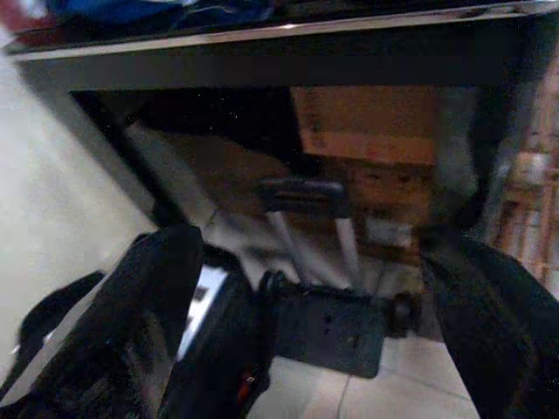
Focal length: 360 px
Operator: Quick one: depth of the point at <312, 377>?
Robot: It's roughly 78.2 cm from the lens.
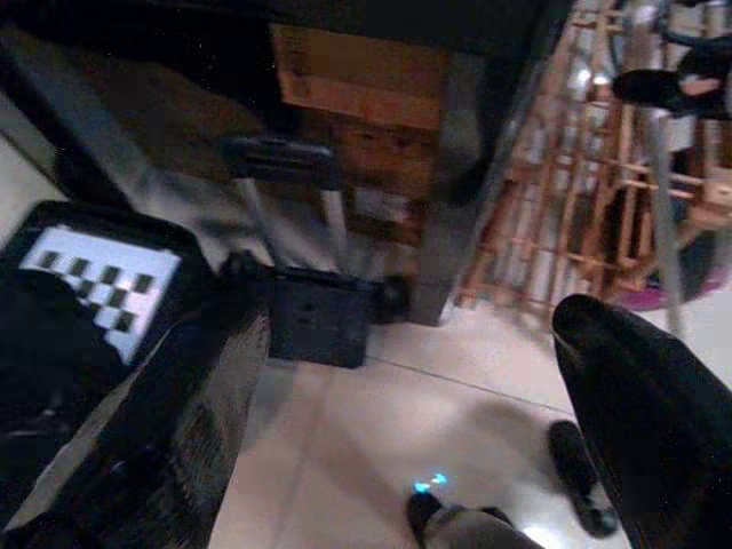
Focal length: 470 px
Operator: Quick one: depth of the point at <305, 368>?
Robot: It's roughly 85.1 cm from the lens.
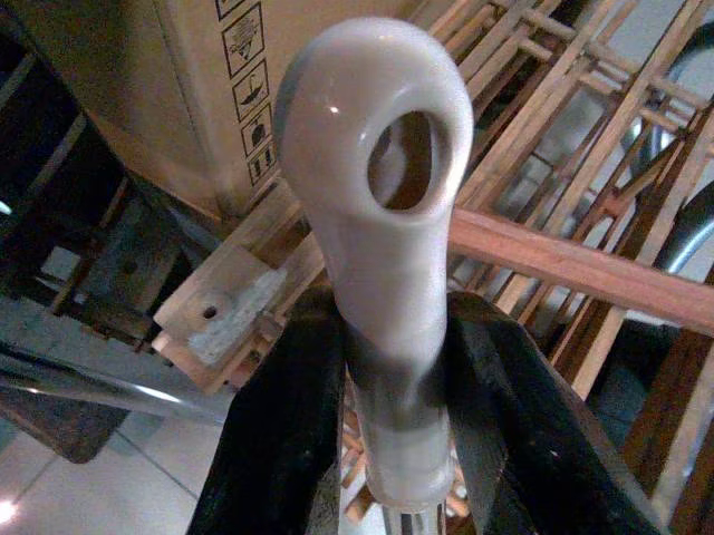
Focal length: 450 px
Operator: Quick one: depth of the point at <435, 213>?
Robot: It's roughly 6.4 cm from the lens.
